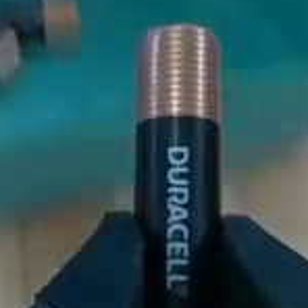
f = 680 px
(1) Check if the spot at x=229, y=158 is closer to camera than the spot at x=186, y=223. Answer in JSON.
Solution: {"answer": false}
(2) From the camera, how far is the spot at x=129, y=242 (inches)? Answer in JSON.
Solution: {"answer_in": 3.7}
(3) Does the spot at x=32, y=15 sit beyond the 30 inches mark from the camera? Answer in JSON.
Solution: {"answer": false}
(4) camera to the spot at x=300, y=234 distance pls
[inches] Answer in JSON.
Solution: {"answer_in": 9.6}
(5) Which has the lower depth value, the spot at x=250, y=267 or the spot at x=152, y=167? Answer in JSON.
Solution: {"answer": "spot at x=250, y=267"}
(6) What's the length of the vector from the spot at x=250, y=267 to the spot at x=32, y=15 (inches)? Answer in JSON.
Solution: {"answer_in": 9.3}
